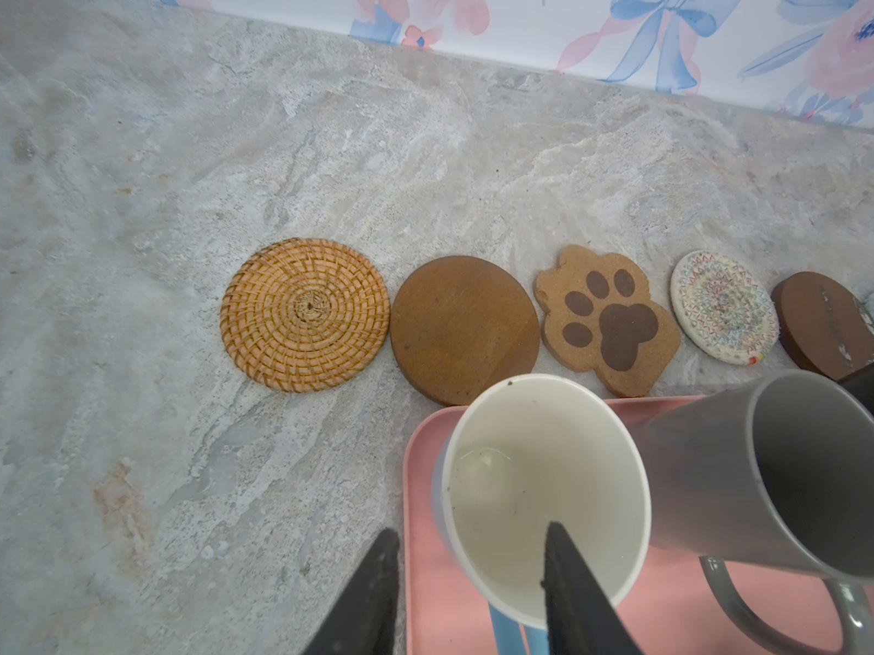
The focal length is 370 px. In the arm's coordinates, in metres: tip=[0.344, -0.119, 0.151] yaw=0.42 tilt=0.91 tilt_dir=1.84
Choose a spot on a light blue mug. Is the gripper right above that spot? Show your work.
Light blue mug: pixel (539, 471)
Spot straight below the gripper: (444, 543)
Gap right in the image ≈ 0.067 m
Gap up in the image ≈ 0.029 m
Image right, in the arm's axes = (cos(yaw), sin(yaw)) = (cos(0.42), sin(0.42)) = (0.913, 0.408)
Image up, in the arm's axes = (-sin(yaw), cos(yaw)) = (-0.408, 0.913)
Move = gap right · image right + gap up · image up = 0.067 · (0.913, 0.408) + 0.029 · (-0.408, 0.913) = (0.049, 0.054) m
Goal = tip + move = (0.344, -0.119) + (0.049, 0.054) = (0.393, -0.065) m
Distance to move = √(0.049² + 0.054²) = 0.073 m
Lined up (within 0.02 m)? 0.073 ≥ 0.02, so no
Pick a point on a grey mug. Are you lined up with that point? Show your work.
Grey mug: pixel (823, 483)
Spot straight below the gripper: (444, 543)
Gap right in the image ≈ 0.196 m
Gap up in the image ≈ 0.020 m
Image right, in the arm's axes = (cos(yaw), sin(yaw)) = (cos(0.42), sin(0.42)) = (0.913, 0.408)
Image up, in the arm's axes = (-sin(yaw), cos(yaw)) = (-0.408, 0.913)
Move = gap right · image right + gap up · image up = 0.196 · (0.913, 0.408) + 0.020 · (-0.408, 0.913) = (0.171, 0.098) m
Goal = tip + move = (0.344, -0.119) + (0.171, 0.098) = (0.515, -0.021) m
Distance to move = √(0.171² + 0.098²) = 0.197 m
Lined up (within 0.02 m)? 0.197 ≥ 0.02, so no
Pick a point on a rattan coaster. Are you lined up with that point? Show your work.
Rattan coaster: pixel (304, 314)
Spot straight below the gripper: (444, 543)
Gap right in the image ≈ -0.082 m
Gap up in the image ≈ 0.124 m
Image right, in the arm's axes = (cos(yaw), sin(yaw)) = (cos(0.42), sin(0.42)) = (0.913, 0.408)
Image up, in the arm's axes = (-sin(yaw), cos(yaw)) = (-0.408, 0.913)
Move = gap right · image right + gap up · image up = -0.082 · (0.913, 0.408) + 0.124 · (-0.408, 0.913) = (-0.125, 0.080) m
Goal = tip + move = (0.344, -0.119) + (-0.125, 0.080) = (0.219, -0.039) m
Distance to move = √((-0.125)² + 0.080²) = 0.148 m
Lined up (within 0.02 m)? 0.148 ≥ 0.02, so no
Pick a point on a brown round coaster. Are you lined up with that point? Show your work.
Brown round coaster: pixel (464, 329)
Spot straight below the gripper: (444, 543)
Gap right in the image ≈ 0.026 m
Gap up in the image ≈ 0.121 m
Image right, in the arm's axes = (cos(yaw), sin(yaw)) = (cos(0.42), sin(0.42)) = (0.913, 0.408)
Image up, in the arm's axes = (-sin(yaw), cos(yaw)) = (-0.408, 0.913)
Move = gap right · image right + gap up · image up = 0.026 · (0.913, 0.408) + 0.121 · (-0.408, 0.913) = (-0.026, 0.121) m
Goal = tip + move = (0.344, -0.119) + (-0.026, 0.121) = (0.318, 0.002) m
Distance to move = √((-0.026)² + 0.121²) = 0.124 m
Lined up (within 0.02 m)? 0.124 ≥ 0.02, so no
